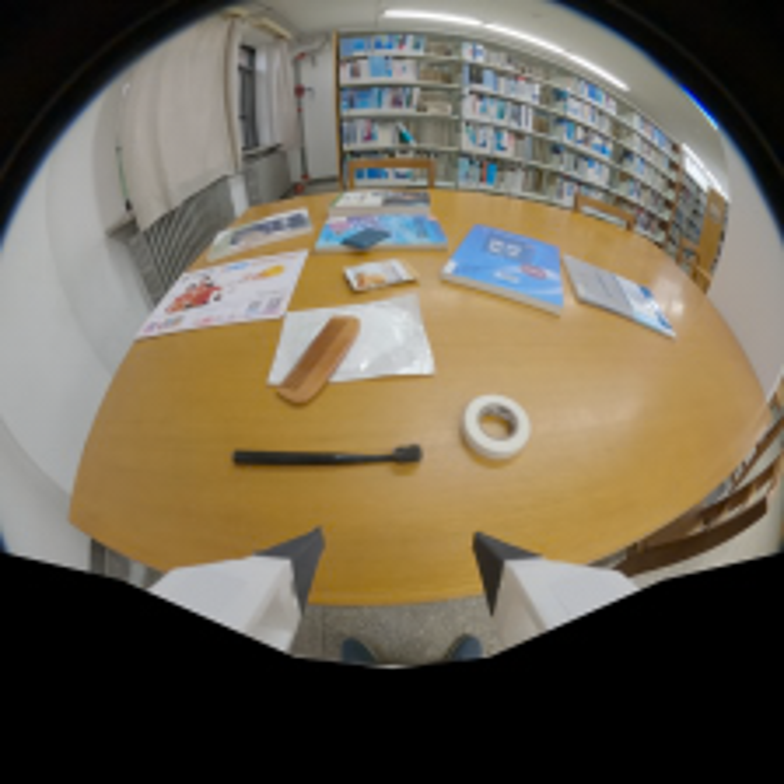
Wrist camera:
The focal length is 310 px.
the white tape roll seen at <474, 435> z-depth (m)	0.268
